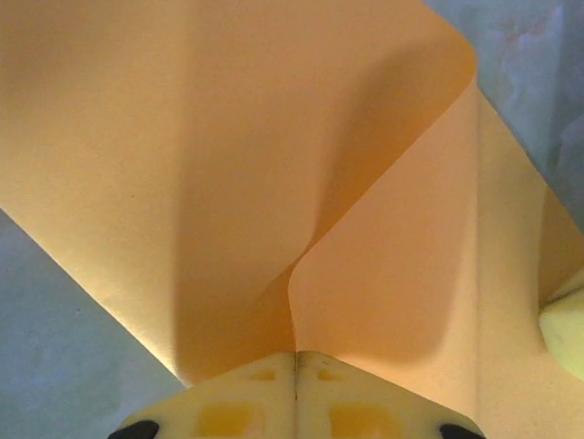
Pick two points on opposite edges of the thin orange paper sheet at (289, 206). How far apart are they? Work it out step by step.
Physical size ≈ 13.3 cm
Endpoints: (0, 206), (560, 206)
Size in pixels = 560 - 0 = 560 px
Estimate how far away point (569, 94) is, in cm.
12.6
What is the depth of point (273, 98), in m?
0.098
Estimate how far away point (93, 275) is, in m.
0.085
